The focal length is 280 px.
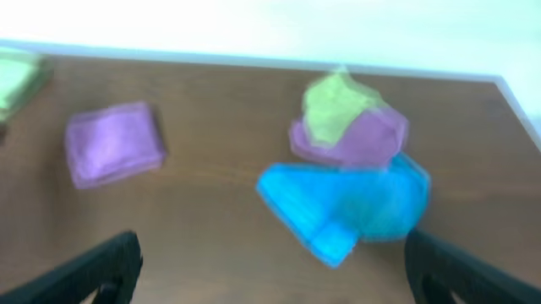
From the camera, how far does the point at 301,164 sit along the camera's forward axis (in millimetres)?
545

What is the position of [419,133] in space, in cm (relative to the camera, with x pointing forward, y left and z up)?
(60.3, -33.5, 3.7)

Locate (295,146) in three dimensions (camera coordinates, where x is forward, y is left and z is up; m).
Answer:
(0.551, -0.055, 0.008)

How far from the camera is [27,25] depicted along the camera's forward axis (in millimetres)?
687

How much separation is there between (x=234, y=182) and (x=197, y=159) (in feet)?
0.30

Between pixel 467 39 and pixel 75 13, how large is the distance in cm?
92.2

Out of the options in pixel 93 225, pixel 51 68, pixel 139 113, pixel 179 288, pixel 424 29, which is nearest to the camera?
pixel 179 288

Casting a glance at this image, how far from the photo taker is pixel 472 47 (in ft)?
2.08

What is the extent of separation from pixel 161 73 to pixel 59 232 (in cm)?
40.8

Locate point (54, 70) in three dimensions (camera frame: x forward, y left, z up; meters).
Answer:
(0.672, 0.529, 0.199)

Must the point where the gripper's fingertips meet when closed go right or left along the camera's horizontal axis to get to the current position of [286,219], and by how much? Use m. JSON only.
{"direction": "right", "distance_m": 0.033}

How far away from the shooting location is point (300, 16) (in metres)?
0.61

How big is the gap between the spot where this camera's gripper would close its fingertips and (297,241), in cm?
38.4

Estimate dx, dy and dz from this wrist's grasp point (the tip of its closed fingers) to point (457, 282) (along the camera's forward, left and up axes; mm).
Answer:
(-30, -46, 3)

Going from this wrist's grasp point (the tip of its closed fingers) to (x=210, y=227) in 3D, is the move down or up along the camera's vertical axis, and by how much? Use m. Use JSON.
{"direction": "down", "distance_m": 0.096}

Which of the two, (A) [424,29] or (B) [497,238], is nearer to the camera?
(B) [497,238]

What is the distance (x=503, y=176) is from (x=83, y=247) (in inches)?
30.99

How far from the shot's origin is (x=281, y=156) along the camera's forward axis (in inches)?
21.78

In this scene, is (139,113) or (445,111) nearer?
(139,113)

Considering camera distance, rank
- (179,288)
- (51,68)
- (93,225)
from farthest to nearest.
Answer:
(51,68)
(93,225)
(179,288)

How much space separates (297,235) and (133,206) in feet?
0.95

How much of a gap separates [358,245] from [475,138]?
0.39 meters

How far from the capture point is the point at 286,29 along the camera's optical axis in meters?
0.64

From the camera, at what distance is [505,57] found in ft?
2.12

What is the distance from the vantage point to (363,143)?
1.702ft

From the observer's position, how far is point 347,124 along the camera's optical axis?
1.809ft

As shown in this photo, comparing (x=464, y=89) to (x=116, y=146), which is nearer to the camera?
(x=116, y=146)
